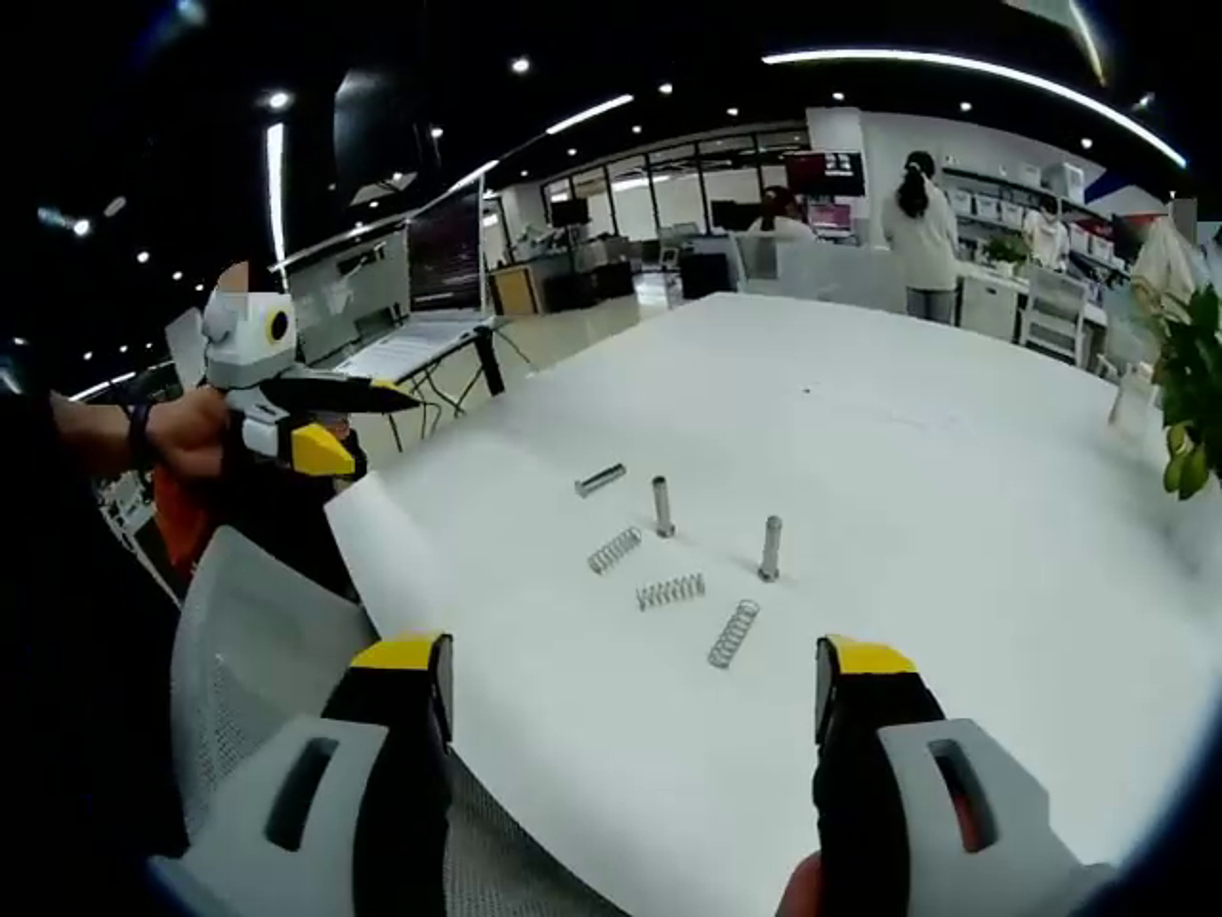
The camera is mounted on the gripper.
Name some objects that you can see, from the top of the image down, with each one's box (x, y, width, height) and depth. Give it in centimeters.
1. black monitor: [785, 153, 80, 44], 228.2 cm
2. black monitor: [550, 199, 40, 28], 451.2 cm
3. black monitor: [710, 201, 50, 30], 445.6 cm
4. metal bolt: [653, 476, 23, 63], 34.9 cm
5. metal bolt: [758, 516, 25, 67], 29.0 cm
6. metal spring: [588, 527, 54, 48], 34.3 cm
7. metal spring: [636, 573, 69, 38], 30.3 cm
8. metal spring: [708, 600, 52, 69], 27.3 cm

